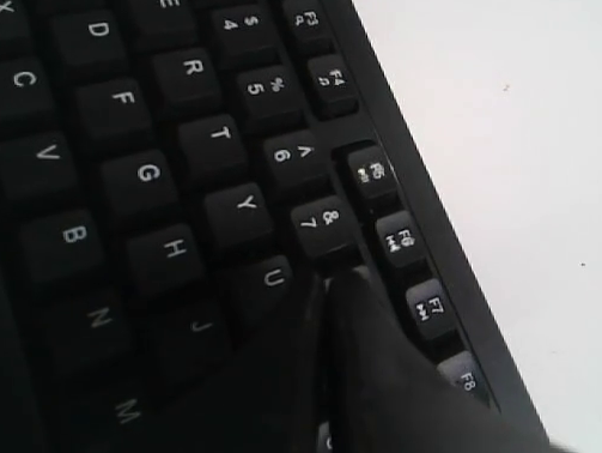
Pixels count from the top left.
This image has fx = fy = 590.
The z-distance from the camera to the point at (50, 18) is 14 centimeters.
The z-distance from the camera to the keyboard at (115, 96) is 14 centimeters.
The z-distance from the camera to the point at (535, 185) is 21 centimeters.
The z-distance from the camera to the point at (326, 261) is 15 centimeters.
The z-distance from the camera to the point at (175, 173) is 14 centimeters.
The z-distance from the camera to the point at (150, 174) is 14 centimeters.
In this image, the depth of the point at (376, 230) is roughly 15 centimeters.
The estimated depth of the point at (194, 266) from the camera is 14 centimeters.
